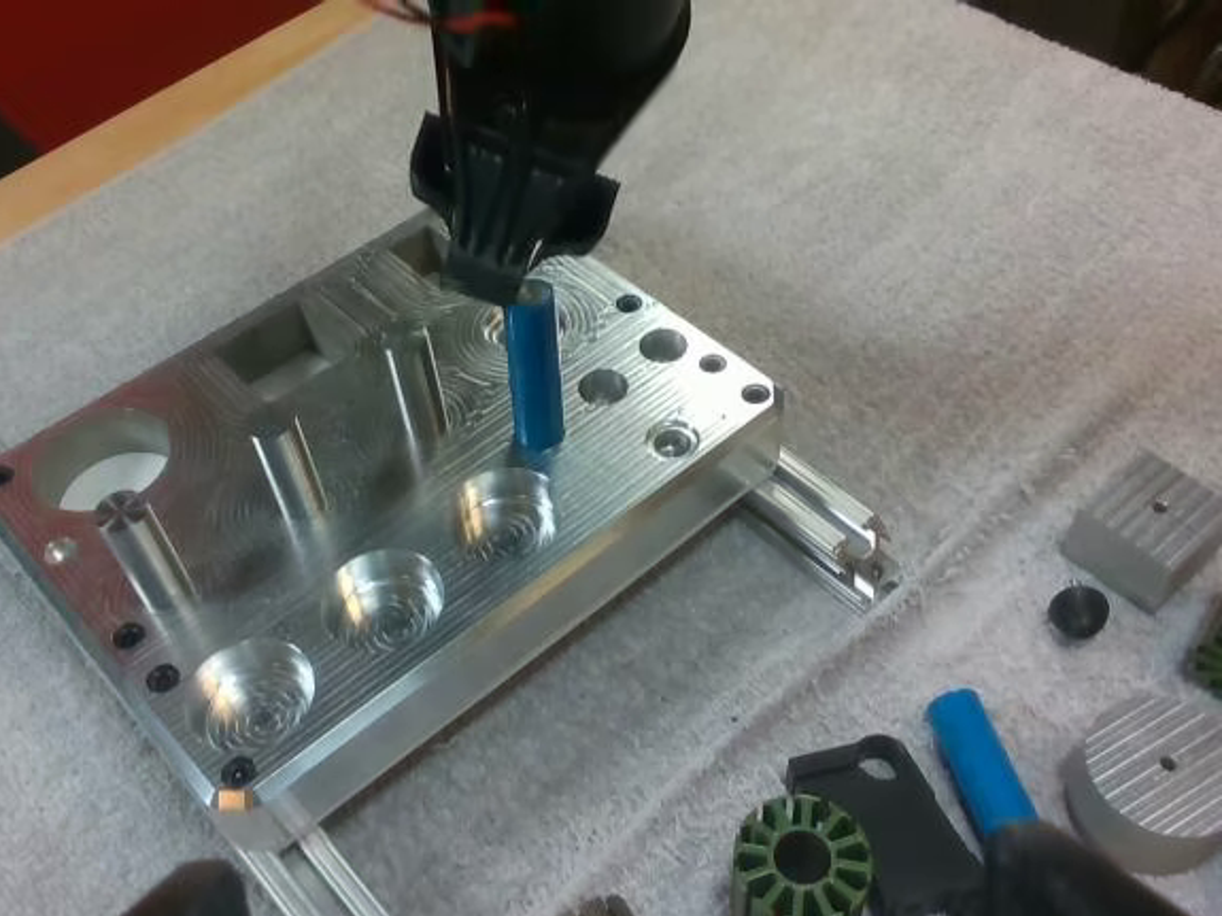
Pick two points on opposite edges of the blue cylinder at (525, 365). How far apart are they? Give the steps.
Physical span ≈ 1.7 cm
Edges: (507, 367), (560, 363)
Span in the image = √((560 − 507)² + (367 − 363)²) = 53 px
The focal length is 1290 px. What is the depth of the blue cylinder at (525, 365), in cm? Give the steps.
Depth = focal length × physical span ÷ span in the image = 1290 × 1.7 ÷ 53 = 41.4 cm
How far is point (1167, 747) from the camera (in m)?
0.40
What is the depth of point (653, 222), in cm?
59.9
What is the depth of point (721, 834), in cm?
41.2
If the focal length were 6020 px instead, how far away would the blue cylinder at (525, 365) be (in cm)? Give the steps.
Depth = focal length × physical span ÷ span in the image = 6020 × 1.7 ÷ 53 = 193.1 cm
